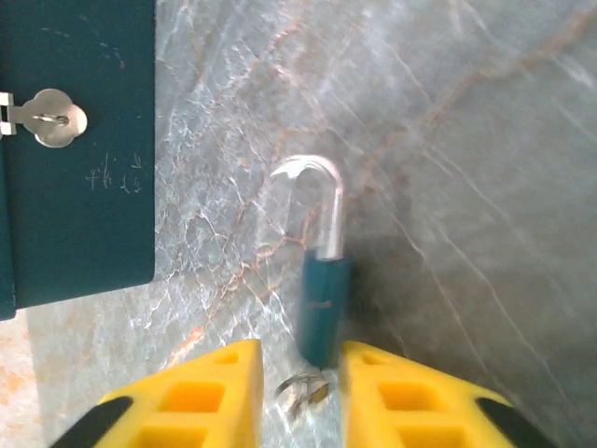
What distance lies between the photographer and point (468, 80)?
73 millimetres

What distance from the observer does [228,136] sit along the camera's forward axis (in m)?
0.134

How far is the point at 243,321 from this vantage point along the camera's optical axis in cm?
13.7

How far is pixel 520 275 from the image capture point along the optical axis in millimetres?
69

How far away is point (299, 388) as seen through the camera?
0.118 metres

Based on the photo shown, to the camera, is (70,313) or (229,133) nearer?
(229,133)

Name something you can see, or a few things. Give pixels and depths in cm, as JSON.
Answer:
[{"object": "metal hasp", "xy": [42, 117], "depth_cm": 14.4}, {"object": "key", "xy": [306, 390], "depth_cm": 11.6}, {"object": "teal padlock", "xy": [324, 303], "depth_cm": 8.7}]

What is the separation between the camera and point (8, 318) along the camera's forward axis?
0.152m

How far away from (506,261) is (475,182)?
1.7 centimetres

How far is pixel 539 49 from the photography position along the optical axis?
0.064 m

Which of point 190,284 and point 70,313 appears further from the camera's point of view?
point 70,313

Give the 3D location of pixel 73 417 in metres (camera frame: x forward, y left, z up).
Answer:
(0.385, 0.244, -0.210)

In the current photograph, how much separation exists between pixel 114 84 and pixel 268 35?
87mm

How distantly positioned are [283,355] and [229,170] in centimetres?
6.8

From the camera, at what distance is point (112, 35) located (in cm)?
15.7

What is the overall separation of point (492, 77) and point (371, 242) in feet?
0.147

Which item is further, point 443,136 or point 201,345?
point 201,345

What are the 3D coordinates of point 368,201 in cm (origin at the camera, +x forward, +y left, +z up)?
(9.2, -1.7, 0.5)
